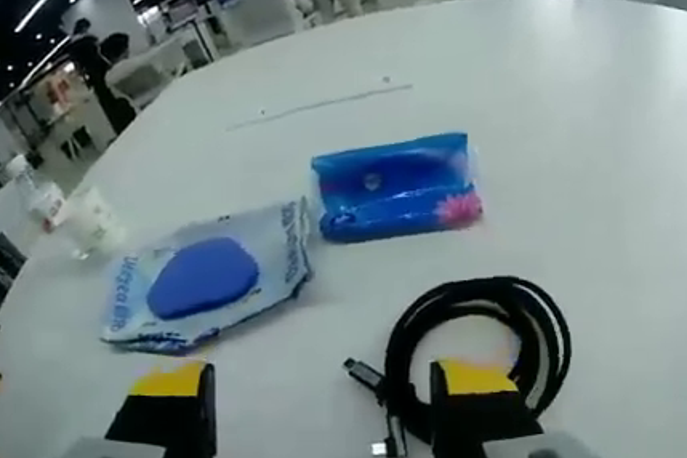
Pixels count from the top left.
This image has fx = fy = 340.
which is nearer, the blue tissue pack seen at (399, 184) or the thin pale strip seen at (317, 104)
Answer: The blue tissue pack is in front.
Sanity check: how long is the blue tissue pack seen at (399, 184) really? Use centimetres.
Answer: Probably 12.5 centimetres.
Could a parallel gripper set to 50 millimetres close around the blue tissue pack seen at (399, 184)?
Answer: no
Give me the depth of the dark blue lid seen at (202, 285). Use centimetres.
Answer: Around 26.7 centimetres.
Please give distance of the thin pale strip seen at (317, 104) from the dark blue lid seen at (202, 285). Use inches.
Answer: Looks like 12.4 inches.
